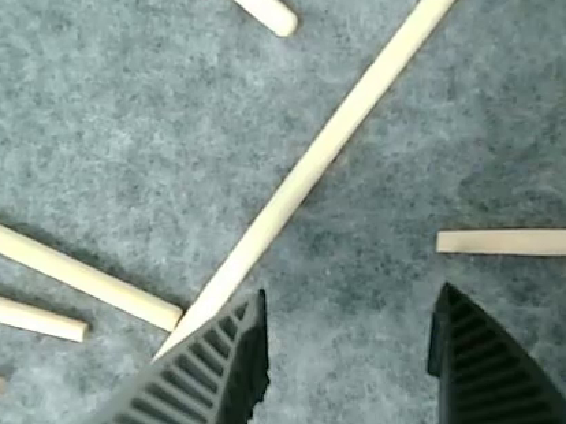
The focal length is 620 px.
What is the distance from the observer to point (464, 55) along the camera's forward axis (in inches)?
5.17

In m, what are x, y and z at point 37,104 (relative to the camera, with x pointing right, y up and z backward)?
(-0.055, 0.024, -0.146)

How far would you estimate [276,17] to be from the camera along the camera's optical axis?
0.132 meters

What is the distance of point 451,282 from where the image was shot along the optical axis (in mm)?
136

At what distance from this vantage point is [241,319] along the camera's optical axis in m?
0.121

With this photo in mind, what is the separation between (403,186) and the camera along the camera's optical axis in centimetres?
13.5

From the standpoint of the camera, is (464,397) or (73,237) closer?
(464,397)

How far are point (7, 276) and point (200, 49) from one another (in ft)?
0.229

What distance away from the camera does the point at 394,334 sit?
138mm

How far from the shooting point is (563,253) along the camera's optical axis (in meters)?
0.129

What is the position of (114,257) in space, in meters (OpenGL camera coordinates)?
(-0.039, -0.011, -0.147)

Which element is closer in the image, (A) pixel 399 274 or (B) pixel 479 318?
(B) pixel 479 318

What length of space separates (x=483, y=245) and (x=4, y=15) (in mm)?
117

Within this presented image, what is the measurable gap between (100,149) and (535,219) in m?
0.098

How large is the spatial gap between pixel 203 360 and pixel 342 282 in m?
0.042

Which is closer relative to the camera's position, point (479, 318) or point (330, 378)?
point (479, 318)

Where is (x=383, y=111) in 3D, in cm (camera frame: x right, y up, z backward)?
(2.2, 2.2, -13.5)

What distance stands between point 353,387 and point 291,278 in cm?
2.9

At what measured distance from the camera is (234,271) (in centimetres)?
13.9

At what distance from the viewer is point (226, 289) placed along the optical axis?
0.139m

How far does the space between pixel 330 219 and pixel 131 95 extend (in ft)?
0.172
